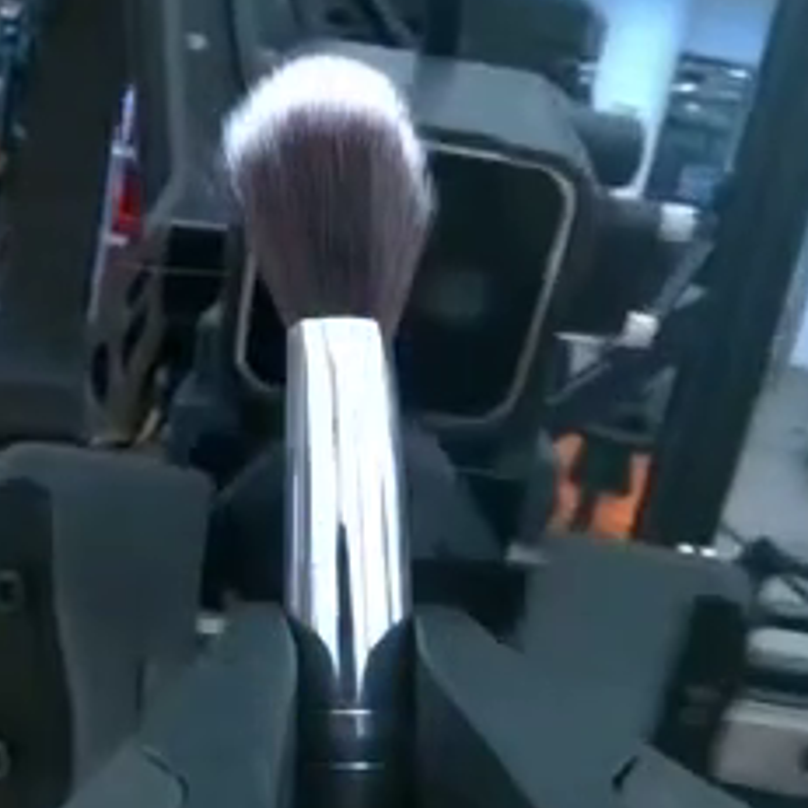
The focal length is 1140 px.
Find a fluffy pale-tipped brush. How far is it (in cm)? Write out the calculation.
Pixel: (320, 134)
Endpoints: (243, 221), (423, 176)
Apparent span = √((423 - 243)² + (221 - 176)²) = 186 px
Physical span ≈ 2.0 cm
Distance = focal length · physical span / apparent span = 1140 · 2.0 / 186 = 12.3 cm
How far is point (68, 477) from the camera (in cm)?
14.5
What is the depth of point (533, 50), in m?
0.227
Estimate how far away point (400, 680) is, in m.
0.103
